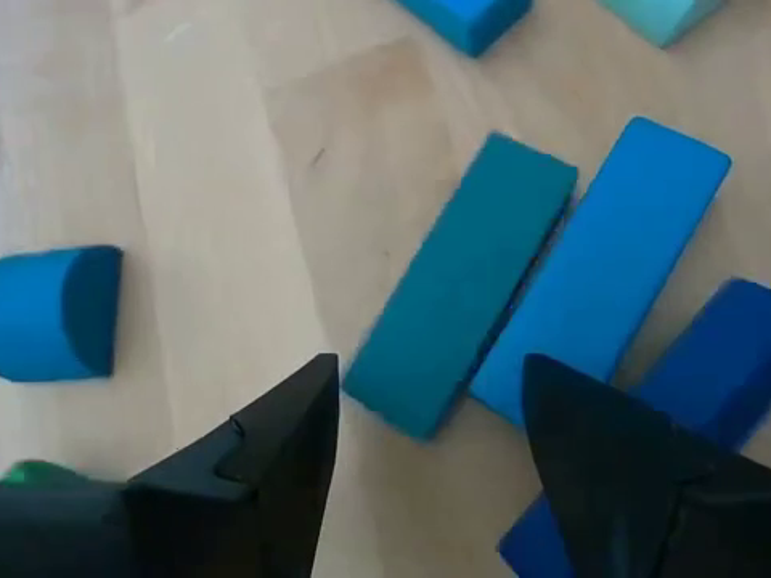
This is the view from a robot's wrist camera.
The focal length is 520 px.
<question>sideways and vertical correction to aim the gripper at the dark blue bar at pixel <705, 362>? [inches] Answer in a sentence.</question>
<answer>To face the dark blue bar at pixel <705, 362> head-on, the hand should translate 2.0 inches to the right and 0.3 inches up.</answer>
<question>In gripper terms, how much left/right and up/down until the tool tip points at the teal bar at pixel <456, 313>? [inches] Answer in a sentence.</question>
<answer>The gripper is lined up with the teal bar at pixel <456, 313> once it moves 0.2 inches to the right and 0.5 inches up.</answer>
